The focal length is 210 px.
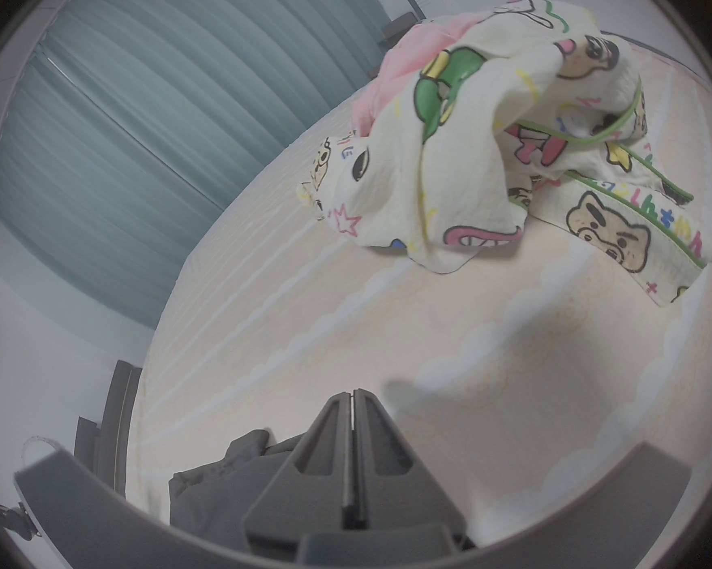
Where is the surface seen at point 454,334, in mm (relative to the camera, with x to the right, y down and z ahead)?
(53, 27, 107)

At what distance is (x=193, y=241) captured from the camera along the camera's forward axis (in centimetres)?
132.2

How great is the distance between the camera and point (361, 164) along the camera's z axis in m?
0.112

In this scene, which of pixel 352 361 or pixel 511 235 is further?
pixel 352 361

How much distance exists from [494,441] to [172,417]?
1.419 ft

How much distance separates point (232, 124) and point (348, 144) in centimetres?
140.3

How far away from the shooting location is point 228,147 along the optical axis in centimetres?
104.1

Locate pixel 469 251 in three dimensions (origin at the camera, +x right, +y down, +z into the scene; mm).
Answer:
(70, -20, 119)

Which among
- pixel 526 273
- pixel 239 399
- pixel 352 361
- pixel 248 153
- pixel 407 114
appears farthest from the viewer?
pixel 248 153

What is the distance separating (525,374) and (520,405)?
0.046 ft

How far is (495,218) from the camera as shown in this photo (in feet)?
0.240

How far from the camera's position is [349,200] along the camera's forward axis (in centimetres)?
12.0

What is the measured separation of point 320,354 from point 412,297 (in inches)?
3.09

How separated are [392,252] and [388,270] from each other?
0.053ft

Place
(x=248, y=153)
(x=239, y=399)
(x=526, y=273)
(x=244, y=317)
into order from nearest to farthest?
(x=526, y=273) < (x=239, y=399) < (x=244, y=317) < (x=248, y=153)

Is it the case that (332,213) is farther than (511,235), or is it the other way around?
(332,213)

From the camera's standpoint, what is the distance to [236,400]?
17.5 centimetres

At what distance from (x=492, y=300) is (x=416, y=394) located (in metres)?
0.065

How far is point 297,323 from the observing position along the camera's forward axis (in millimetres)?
182

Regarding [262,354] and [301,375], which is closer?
[301,375]

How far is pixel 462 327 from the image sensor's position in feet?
0.349

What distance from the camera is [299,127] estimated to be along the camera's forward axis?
3.643ft

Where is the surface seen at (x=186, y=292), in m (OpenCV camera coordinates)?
(-0.554, 0.027, 0.568)
